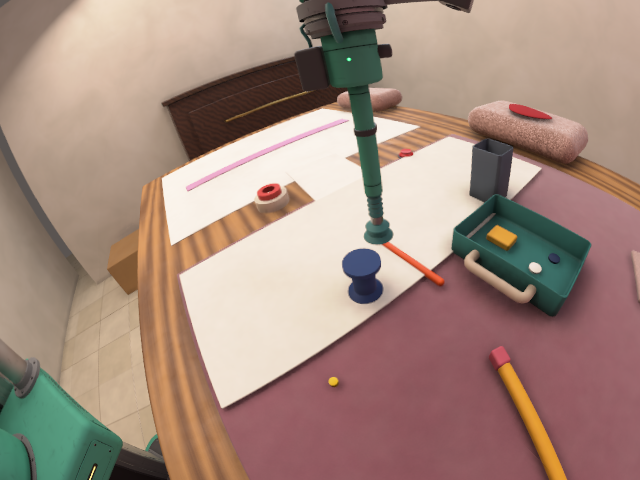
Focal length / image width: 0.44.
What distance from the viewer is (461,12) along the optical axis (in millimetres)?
1153

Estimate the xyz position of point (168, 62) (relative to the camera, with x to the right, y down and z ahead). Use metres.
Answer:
(-1.108, -1.299, 1.572)

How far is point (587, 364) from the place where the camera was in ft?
0.76

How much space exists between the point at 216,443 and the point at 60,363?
6.955 ft

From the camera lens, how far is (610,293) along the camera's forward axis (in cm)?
28.7

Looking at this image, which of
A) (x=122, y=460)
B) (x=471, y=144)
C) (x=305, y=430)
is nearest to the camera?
(x=305, y=430)

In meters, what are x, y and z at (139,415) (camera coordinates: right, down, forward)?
(-0.898, 0.873, 1.010)

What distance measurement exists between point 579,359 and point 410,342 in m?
0.26

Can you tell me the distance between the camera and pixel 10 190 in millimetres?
1343

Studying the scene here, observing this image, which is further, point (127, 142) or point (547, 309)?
point (127, 142)

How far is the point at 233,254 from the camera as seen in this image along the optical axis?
1.902 ft

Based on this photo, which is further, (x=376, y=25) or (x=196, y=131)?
(x=196, y=131)

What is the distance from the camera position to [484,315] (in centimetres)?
35.0

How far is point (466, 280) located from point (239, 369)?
14.64 inches

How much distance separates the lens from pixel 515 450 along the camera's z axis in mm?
199

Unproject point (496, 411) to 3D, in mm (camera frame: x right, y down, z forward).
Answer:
(208, 202, 244)

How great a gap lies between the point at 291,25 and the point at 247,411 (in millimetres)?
2569

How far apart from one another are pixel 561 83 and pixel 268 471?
6.001 ft

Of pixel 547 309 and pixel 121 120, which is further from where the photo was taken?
pixel 121 120

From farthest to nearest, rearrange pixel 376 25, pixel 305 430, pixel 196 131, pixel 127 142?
pixel 127 142 → pixel 196 131 → pixel 305 430 → pixel 376 25

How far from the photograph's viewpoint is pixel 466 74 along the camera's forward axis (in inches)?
55.66

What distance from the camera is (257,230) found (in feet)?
2.11

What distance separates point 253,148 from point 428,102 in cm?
141.4
